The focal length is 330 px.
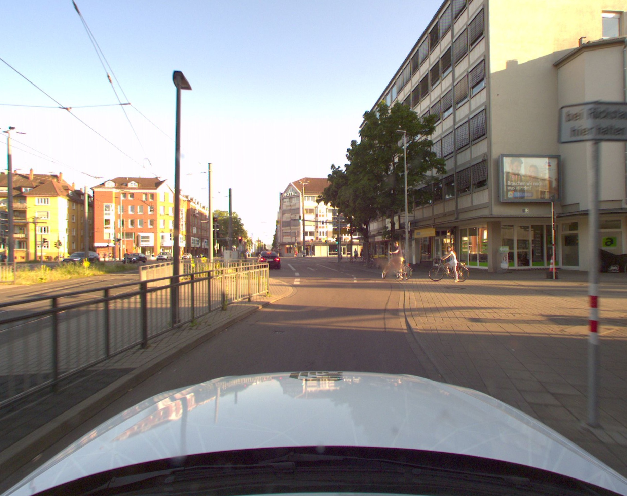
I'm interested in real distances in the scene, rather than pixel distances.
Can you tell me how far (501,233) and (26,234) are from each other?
301 feet

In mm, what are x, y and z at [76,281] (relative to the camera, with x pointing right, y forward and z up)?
(-12231, 16829, -1697)

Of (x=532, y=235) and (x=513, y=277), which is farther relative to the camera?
(x=532, y=235)

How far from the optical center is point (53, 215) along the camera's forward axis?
73.6 meters

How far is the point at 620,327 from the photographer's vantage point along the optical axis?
6023mm

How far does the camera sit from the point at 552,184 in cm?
1940

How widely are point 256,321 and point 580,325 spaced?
630 cm

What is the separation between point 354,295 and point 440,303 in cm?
274

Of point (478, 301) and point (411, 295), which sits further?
point (411, 295)

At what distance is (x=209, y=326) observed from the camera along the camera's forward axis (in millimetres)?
5924

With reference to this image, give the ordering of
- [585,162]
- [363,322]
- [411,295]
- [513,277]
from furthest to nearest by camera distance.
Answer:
1. [585,162]
2. [513,277]
3. [411,295]
4. [363,322]

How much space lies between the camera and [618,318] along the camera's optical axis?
6932 millimetres

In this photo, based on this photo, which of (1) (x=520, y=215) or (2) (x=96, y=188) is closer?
(1) (x=520, y=215)

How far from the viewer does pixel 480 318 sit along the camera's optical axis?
7022mm

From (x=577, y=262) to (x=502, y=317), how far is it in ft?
54.0

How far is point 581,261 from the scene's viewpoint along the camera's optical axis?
61.1 feet

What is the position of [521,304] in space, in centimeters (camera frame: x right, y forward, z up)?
(563, 884, -151)

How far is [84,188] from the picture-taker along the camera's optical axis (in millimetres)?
24591

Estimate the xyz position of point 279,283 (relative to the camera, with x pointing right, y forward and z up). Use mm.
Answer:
(-1520, 14527, -1537)

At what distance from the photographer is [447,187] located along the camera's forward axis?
25.0 m

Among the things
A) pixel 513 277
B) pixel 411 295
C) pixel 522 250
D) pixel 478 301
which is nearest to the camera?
pixel 478 301

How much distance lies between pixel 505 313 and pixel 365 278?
9.57 m

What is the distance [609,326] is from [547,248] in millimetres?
16408
